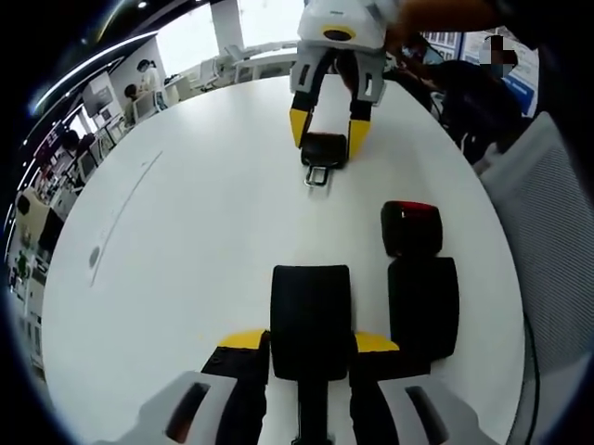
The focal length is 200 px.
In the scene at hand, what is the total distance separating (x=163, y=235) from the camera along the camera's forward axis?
18.2 cm

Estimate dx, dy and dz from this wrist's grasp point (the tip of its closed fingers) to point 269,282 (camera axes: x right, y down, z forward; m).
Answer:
(-0.033, -0.023, 0.036)

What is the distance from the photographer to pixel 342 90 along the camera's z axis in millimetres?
386

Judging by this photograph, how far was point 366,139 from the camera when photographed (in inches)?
9.70

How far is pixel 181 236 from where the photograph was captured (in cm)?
17.9

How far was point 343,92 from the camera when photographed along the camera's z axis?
0.376 meters

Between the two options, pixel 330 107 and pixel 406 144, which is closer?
pixel 406 144

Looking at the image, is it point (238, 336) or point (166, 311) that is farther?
point (166, 311)

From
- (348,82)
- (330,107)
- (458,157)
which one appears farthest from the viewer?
(330,107)

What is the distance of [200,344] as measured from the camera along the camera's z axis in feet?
0.413

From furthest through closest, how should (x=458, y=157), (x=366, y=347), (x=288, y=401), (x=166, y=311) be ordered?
(x=458, y=157)
(x=166, y=311)
(x=288, y=401)
(x=366, y=347)

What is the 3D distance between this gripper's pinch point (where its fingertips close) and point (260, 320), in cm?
4.4

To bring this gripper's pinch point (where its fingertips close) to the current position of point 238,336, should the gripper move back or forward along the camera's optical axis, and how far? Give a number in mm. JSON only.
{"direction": "back", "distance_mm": 22}

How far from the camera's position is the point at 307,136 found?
0.686 feet

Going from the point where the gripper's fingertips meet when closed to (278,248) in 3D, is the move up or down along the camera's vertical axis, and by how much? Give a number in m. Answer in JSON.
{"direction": "up", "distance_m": 0.049}

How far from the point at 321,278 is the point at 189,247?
0.445 ft

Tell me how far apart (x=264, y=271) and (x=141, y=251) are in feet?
0.534

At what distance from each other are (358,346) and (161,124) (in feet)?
2.277

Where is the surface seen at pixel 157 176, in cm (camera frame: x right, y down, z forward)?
(-24.6, -10.0, 24.5)

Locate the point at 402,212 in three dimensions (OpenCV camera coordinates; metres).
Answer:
(0.077, -0.020, 0.144)

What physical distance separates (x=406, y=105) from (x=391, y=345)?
477mm

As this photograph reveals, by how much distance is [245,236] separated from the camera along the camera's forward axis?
174mm

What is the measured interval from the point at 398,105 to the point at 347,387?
1.609 ft

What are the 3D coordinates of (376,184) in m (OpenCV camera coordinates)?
(0.076, -0.058, 0.200)

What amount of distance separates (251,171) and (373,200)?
0.474 ft

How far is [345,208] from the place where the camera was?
0.185 m

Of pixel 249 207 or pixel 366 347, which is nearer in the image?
pixel 366 347
